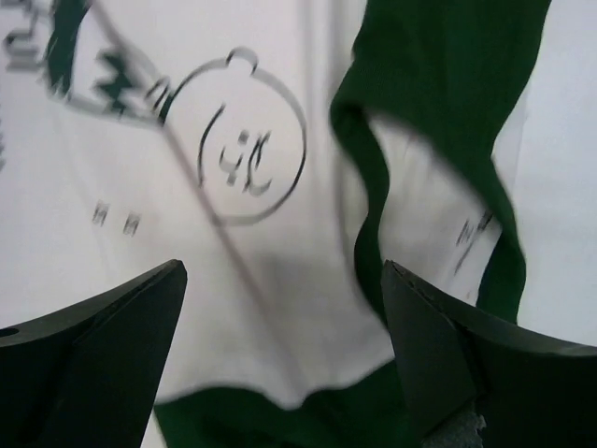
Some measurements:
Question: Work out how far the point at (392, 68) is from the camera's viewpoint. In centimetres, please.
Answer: 20.1 cm

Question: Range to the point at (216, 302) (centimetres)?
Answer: 24.3 cm

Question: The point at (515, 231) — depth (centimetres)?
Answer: 21.5 cm

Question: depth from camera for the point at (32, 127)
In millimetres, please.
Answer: 231 mm

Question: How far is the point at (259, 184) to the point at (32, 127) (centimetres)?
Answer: 15.0 cm

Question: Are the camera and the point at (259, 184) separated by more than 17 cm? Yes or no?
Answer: yes

